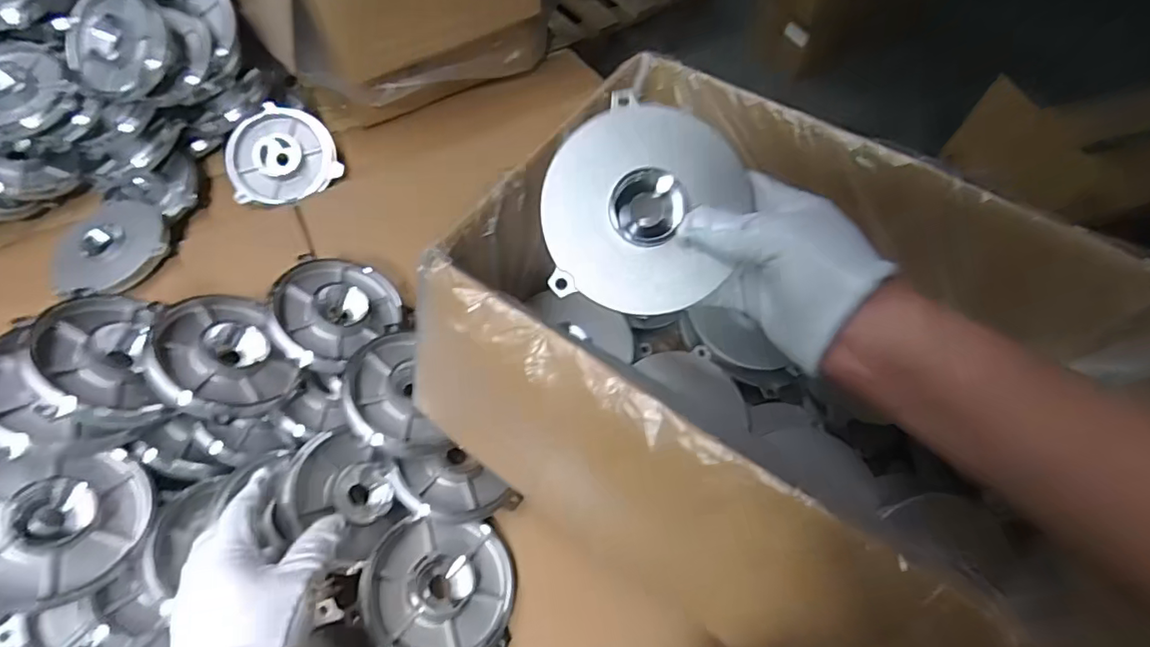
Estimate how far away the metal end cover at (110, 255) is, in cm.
59.7
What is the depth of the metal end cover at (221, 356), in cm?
45.2
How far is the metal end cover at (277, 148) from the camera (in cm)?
65.6
